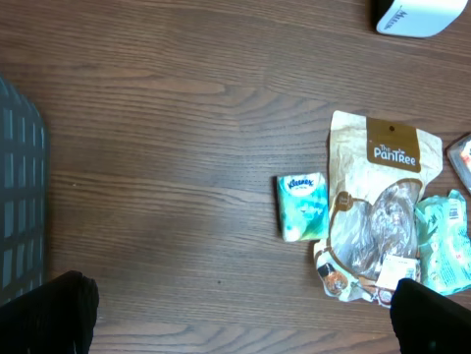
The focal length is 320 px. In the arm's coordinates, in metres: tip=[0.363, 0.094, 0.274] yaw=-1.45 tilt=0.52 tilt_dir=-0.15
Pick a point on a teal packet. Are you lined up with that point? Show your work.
Teal packet: at (449, 275)
Spot straight below the gripper: (203, 217)
Gap right in the image ≈ 0.299 m
Gap up in the image ≈ -0.070 m
Image right, in the arm's axes = (cos(yaw), sin(yaw)) = (cos(-1.45), sin(-1.45)) = (0.121, -0.993)
Image up, in the arm's axes = (-sin(yaw), cos(yaw)) = (0.993, 0.121)
Move = gap right × image right + gap up × image up = 0.299 × (0.121, -0.993) + (-0.070) × (0.993, 0.121) = (-0.033, -0.305) m
Target = tip + move = (0.363, 0.094) + (-0.033, -0.305) = (0.330, -0.211) m
Length of the move = √((-0.033)² + (-0.305)²) = 0.307 m
Lined up (within 0.02 m)? 0.307 ≥ 0.02, so no
